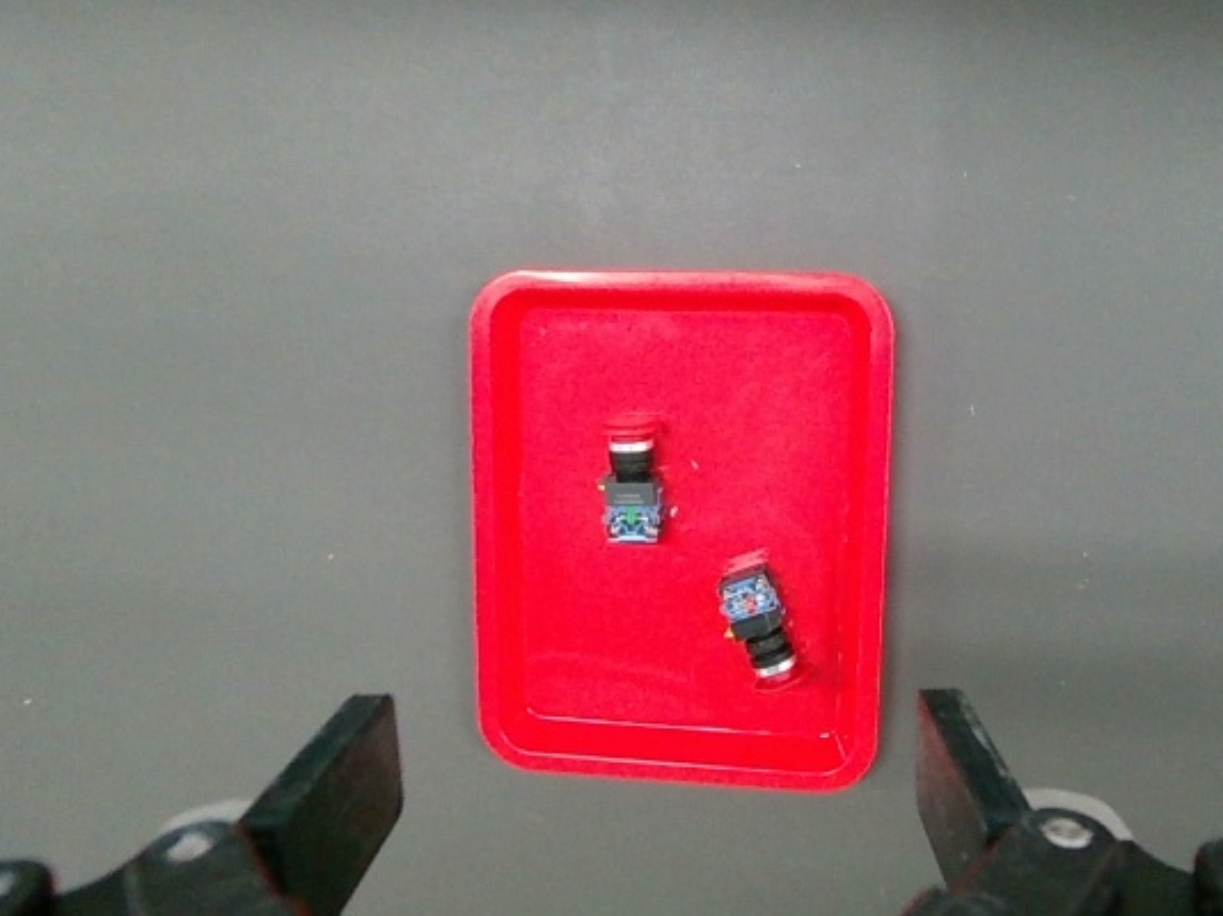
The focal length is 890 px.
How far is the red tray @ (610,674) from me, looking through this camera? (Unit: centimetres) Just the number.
61.1
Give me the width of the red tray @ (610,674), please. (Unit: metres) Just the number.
0.268
